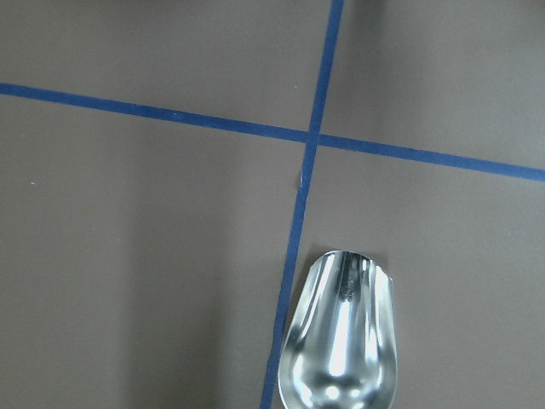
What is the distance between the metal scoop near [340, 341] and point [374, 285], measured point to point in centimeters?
5.5 cm.
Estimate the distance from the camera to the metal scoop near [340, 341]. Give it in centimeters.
33.2 cm.
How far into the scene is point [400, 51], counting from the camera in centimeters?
33.8 cm.
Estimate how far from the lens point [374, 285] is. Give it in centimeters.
33.8 cm.
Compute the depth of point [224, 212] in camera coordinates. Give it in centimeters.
35.2 cm.
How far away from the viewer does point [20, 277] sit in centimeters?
36.1 cm.
